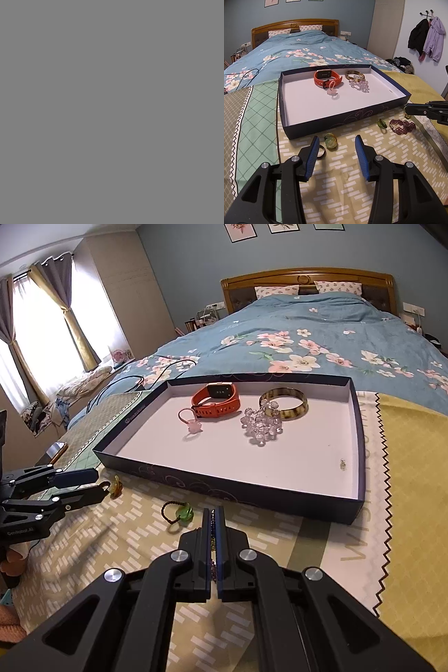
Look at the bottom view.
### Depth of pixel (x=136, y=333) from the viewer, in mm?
About 2168 millimetres

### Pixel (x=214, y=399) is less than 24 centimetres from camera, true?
No

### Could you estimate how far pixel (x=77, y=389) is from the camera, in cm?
About 174.1 centimetres

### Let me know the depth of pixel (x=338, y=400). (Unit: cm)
About 24.5 centimetres

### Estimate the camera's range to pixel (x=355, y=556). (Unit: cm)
About 11.2 centimetres

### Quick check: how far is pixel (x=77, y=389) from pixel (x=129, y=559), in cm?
About 224.6 centimetres

